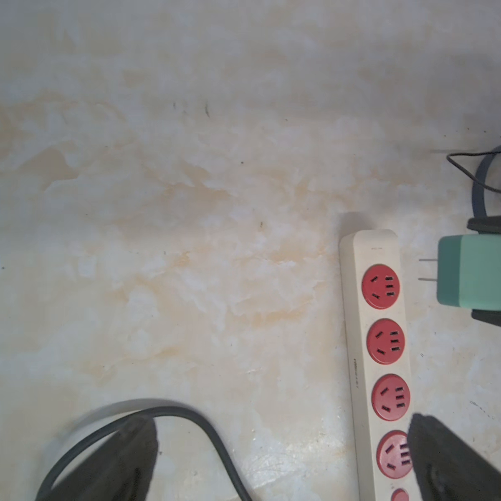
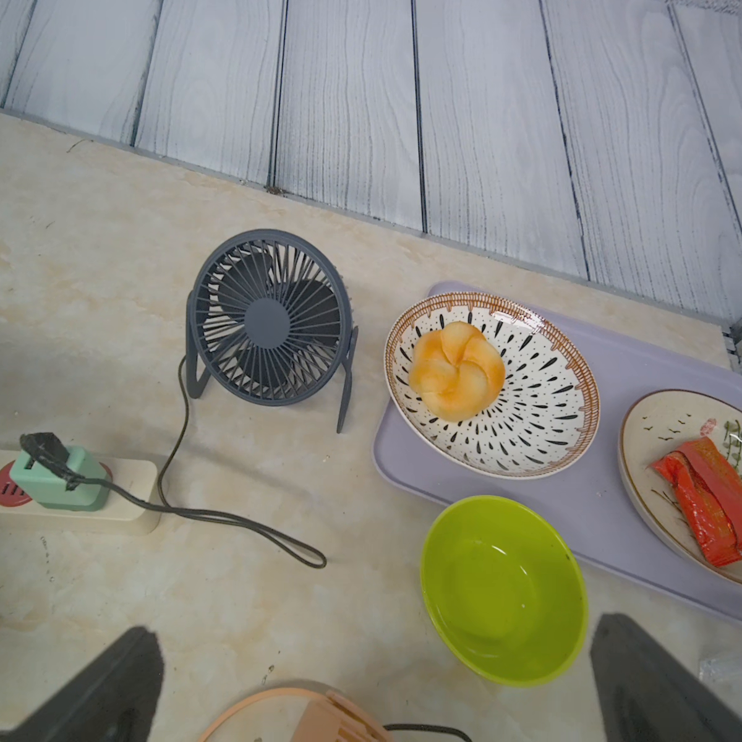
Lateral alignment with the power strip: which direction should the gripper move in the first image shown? right
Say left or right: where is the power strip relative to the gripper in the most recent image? left
